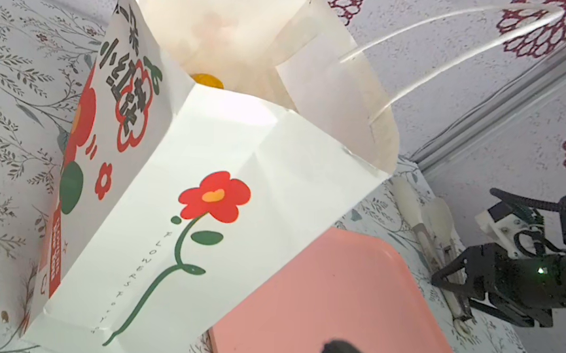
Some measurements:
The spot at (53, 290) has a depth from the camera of 11.0 in.
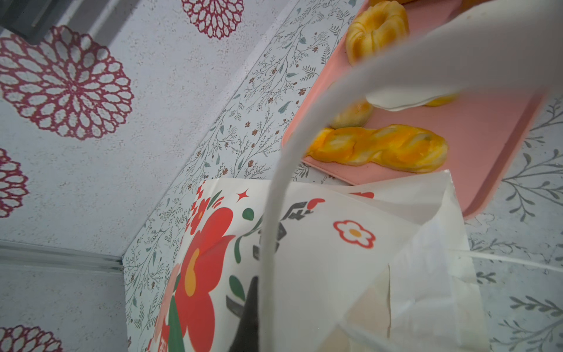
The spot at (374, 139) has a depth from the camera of 9.5 in.
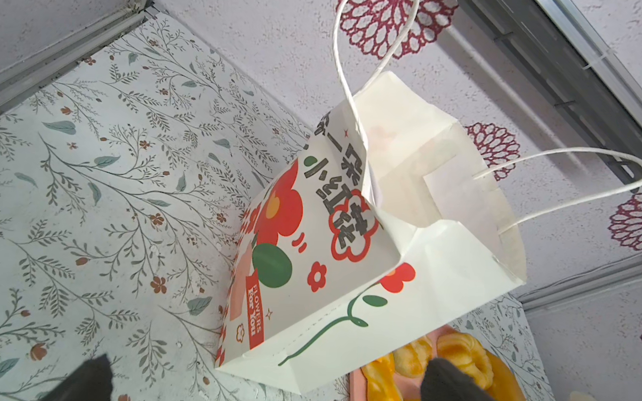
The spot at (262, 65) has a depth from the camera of 27.1 in.
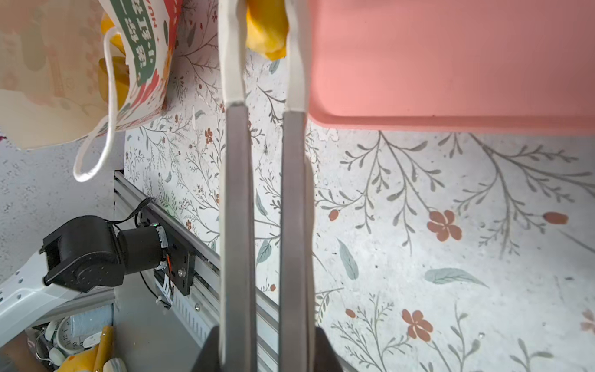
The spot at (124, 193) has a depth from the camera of 24.2 in.
